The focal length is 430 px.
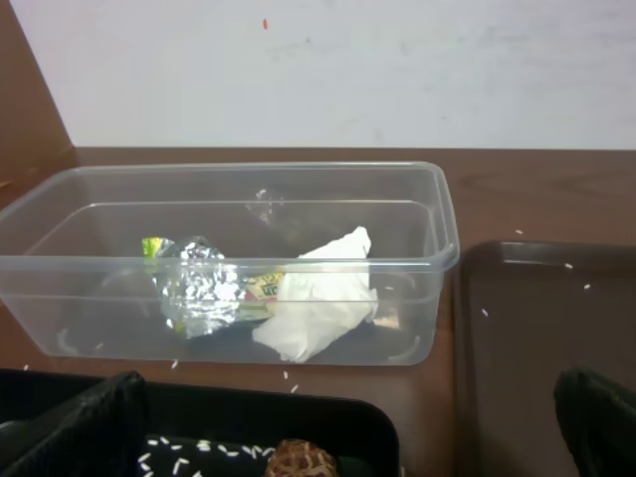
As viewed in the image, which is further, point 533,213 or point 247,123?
point 247,123

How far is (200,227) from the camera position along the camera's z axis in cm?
39.6

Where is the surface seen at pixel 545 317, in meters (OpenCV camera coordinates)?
(0.175, 0.061, 0.316)

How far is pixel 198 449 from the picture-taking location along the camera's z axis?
25.8 centimetres

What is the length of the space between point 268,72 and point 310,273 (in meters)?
0.42

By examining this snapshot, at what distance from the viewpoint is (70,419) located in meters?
0.07

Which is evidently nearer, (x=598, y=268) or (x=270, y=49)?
(x=598, y=268)

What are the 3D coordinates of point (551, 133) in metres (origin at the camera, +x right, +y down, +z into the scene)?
(0.312, -0.141, 0.547)

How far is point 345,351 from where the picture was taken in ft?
0.96

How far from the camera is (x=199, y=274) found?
260 millimetres

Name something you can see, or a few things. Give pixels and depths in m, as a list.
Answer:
- silver wrapper (199,286): 0.267 m
- yellow-green wrapper (264,286): 0.260 m
- white tissue (318,298): 0.262 m

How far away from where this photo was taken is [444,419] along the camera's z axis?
259 millimetres

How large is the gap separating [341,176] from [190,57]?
0.37 m

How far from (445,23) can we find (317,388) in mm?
448

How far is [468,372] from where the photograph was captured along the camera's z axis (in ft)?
0.92

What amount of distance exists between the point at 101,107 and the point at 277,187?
17.83 inches

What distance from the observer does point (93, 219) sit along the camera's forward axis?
15.61 inches

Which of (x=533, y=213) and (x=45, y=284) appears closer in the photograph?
(x=45, y=284)
